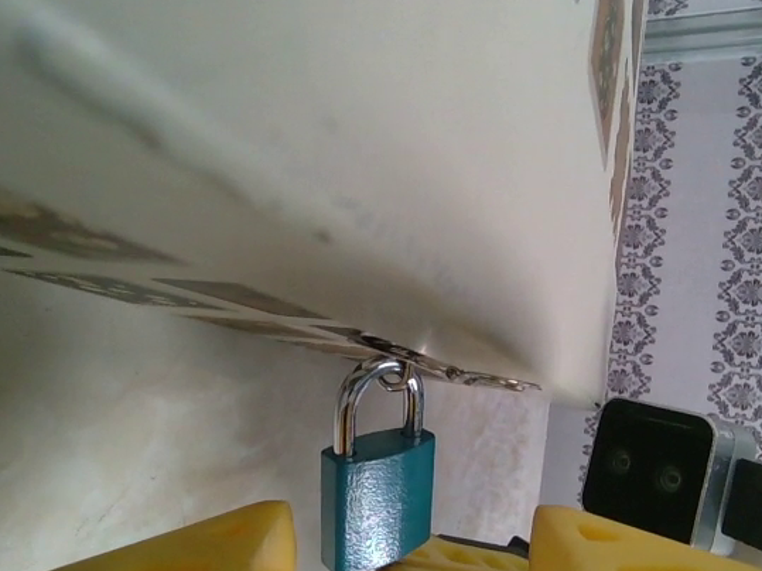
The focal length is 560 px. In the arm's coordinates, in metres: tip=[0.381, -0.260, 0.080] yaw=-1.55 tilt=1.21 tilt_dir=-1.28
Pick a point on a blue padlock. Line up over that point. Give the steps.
Blue padlock: pixel (379, 472)
Spot straight below the gripper: (325, 511)
Gap right in the image ≈ 0.010 m
Gap up in the image ≈ 0.004 m
Image right, in the arm's axes = (cos(yaw), sin(yaw)) = (cos(-1.55), sin(-1.55)) = (0.021, -1.000)
Image up, in the arm's axes = (-sin(yaw), cos(yaw)) = (1.000, 0.021)
Move = gap right × image right + gap up × image up = 0.010 × (0.021, -1.000) + 0.004 × (1.000, 0.021) = (0.004, -0.010) m
New position = tip + move = (0.381, -0.260) + (0.004, -0.010) = (0.385, -0.270) m
Distance to move = √(0.004² + (-0.010)²) = 0.011 m
Lined up already (within 0.02 m)? 0.011 < 0.02, so yes
